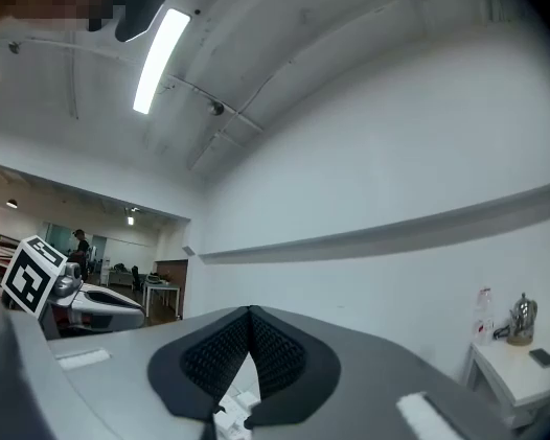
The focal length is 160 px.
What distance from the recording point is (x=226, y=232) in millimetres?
2027

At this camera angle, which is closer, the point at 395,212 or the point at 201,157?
the point at 395,212

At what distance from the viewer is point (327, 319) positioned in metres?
1.034

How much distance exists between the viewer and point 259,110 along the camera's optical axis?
1.781 meters

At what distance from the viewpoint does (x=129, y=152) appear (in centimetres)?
201.7

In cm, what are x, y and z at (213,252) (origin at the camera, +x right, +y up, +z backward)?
(-88.3, -47.0, -213.9)

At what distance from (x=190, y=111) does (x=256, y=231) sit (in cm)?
193.4

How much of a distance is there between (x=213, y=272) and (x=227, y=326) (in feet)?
8.400

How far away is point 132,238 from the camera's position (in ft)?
15.542

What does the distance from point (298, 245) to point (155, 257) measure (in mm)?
6392

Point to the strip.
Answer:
[231,424]

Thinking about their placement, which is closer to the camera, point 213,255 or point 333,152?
point 333,152

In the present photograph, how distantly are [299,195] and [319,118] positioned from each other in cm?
83.3

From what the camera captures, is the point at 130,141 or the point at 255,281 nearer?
the point at 255,281

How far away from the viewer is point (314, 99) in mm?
1541

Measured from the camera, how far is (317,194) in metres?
1.244

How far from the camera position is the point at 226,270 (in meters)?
2.089

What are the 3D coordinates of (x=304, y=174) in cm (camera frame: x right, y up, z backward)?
(26.7, 40.7, -138.3)
